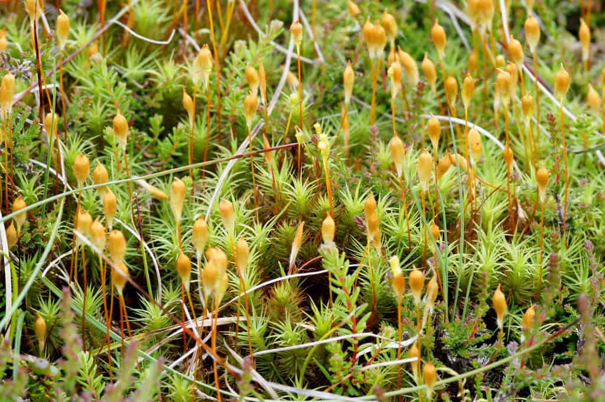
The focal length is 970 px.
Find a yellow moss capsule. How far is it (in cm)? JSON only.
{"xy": [500, 306], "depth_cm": 17.3}
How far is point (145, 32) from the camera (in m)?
0.242
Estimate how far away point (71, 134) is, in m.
0.214
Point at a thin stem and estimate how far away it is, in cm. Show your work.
Position in the image: (565, 169)
Endpoints: (562, 99), (565, 242)
Apparent span = sqrt((565 - 562)**2 + (242 - 99)**2) = 143 px
Real span ~ 2.9 cm
Distance = focal length * real span / apparent span = 970 * 2.9 / 143 = 19.7 cm
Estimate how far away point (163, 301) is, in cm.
19.3
